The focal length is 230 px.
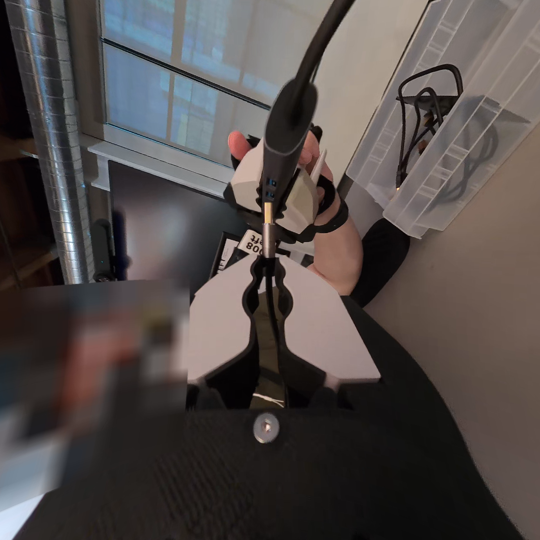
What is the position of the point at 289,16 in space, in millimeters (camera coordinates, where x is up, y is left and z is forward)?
(2295, -180, 2053)

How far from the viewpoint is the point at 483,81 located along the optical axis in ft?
0.704

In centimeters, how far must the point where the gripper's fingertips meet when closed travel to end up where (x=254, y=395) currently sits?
30.1

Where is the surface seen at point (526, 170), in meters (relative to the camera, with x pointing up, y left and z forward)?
(0.105, -0.272, 0.240)

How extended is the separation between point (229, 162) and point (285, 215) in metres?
2.920

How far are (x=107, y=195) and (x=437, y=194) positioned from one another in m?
3.563

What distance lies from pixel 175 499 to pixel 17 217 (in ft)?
12.157

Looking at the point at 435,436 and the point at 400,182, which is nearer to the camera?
the point at 435,436

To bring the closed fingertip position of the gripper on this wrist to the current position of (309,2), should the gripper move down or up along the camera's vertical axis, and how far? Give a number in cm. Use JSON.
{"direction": "up", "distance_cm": 235.1}

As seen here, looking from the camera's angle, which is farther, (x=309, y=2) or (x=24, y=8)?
(x=309, y=2)

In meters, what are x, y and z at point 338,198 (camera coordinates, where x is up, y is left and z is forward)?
(0.090, -0.085, 0.282)

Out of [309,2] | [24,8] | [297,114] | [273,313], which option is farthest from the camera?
[309,2]

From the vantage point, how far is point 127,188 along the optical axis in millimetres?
1400

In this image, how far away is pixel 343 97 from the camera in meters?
2.280

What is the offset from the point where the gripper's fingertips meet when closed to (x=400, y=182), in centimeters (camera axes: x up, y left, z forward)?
(15.1, -23.7, 26.4)

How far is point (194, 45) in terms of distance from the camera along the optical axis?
7.173 ft

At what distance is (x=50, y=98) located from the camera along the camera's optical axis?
1.801 metres

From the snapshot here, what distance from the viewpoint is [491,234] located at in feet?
0.841

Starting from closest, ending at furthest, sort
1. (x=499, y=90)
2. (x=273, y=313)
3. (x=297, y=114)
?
(x=297, y=114), (x=273, y=313), (x=499, y=90)

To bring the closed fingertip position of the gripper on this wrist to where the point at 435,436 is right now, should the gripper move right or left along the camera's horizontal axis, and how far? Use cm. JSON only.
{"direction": "right", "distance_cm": 4.0}

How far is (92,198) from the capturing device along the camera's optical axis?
2.856m

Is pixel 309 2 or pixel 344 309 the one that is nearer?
pixel 344 309

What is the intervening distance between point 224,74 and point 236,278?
2.992 m

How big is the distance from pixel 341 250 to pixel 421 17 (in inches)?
115.33

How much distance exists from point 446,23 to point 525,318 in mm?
419

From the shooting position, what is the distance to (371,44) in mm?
2057

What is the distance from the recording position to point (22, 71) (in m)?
1.706
